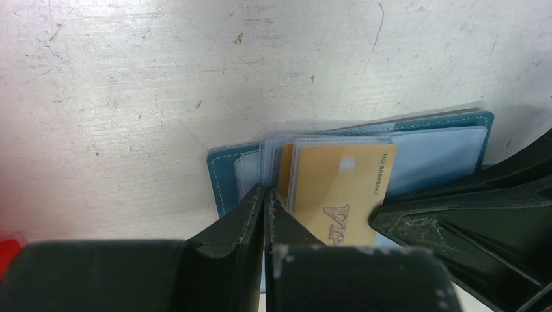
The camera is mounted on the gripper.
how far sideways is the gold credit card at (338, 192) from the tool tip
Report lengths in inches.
That's 1.6in to the right.
